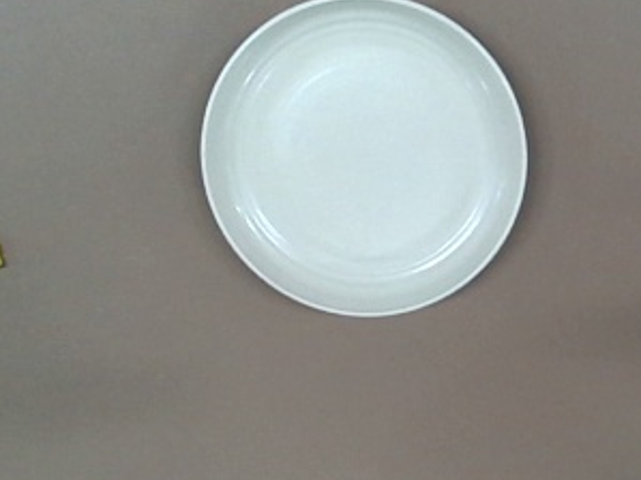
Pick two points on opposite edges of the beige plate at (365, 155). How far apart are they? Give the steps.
Real size ≈ 20.1 cm
Edges: (200, 156), (528, 156)
Apparent size = 528 - 200 = 328 px
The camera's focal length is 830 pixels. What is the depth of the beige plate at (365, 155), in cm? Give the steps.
Depth = focal length * real size / apparent size = 830 * 20.1 / 328 = 50.9 cm
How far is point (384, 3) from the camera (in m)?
0.48
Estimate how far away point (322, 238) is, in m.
0.54
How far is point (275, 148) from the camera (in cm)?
52.2
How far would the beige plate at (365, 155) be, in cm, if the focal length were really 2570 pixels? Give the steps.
Depth = focal length * real size / apparent size = 2570 * 20.1 / 328 = 157.5 cm
